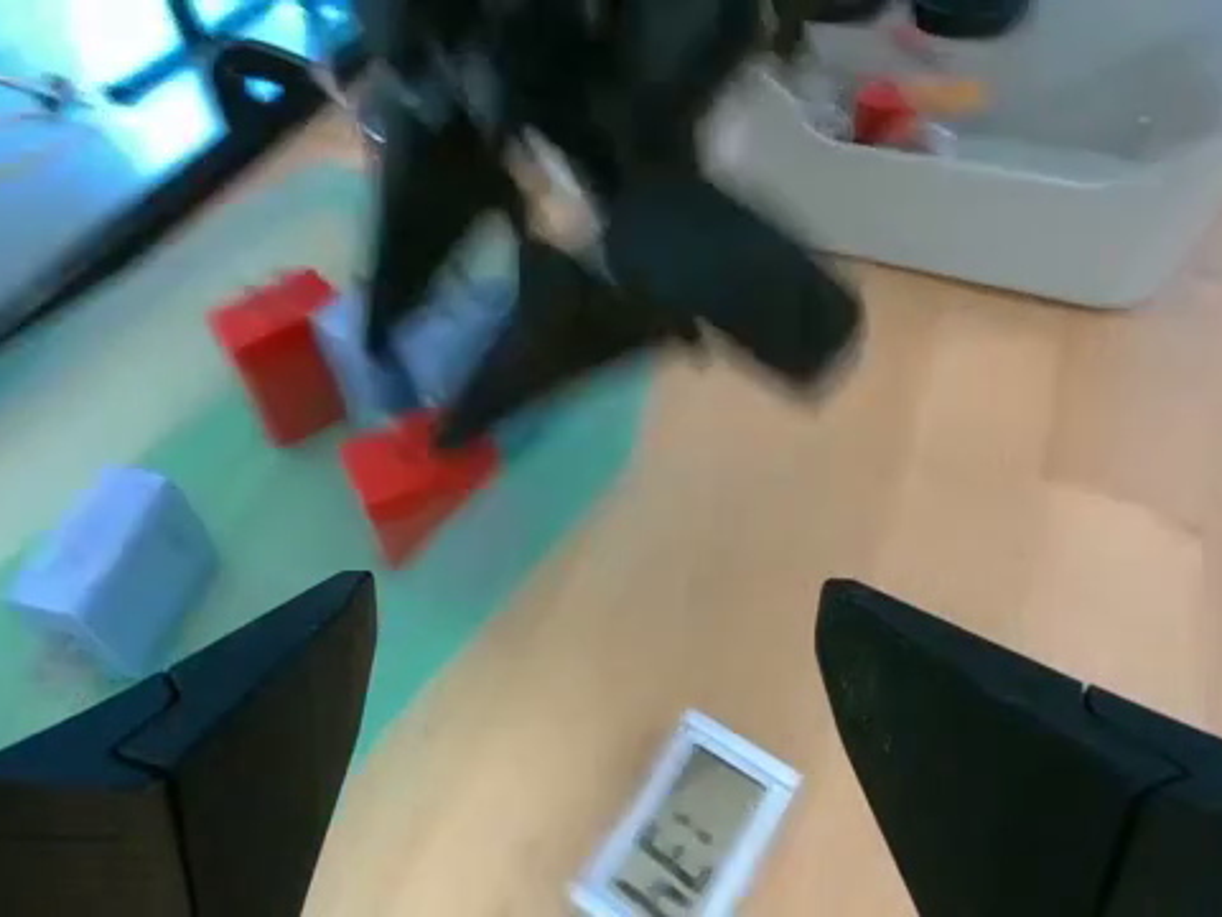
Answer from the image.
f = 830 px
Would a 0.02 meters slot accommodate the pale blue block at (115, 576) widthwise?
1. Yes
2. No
2
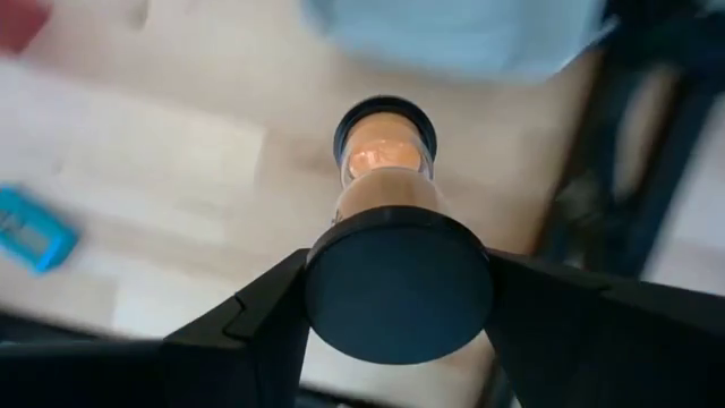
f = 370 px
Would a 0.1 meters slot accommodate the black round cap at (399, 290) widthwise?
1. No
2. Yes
2
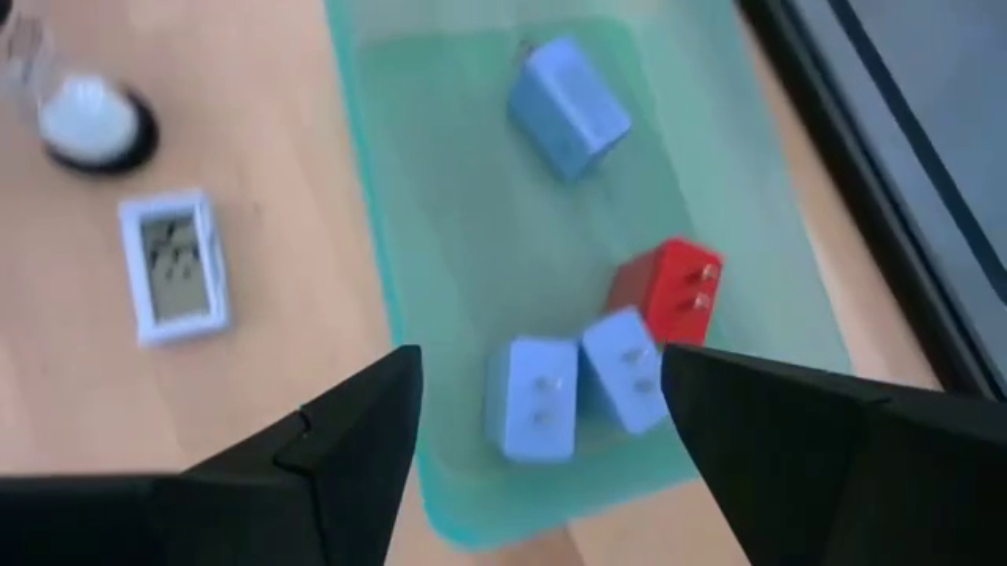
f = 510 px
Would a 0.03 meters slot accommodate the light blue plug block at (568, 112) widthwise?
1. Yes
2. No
2
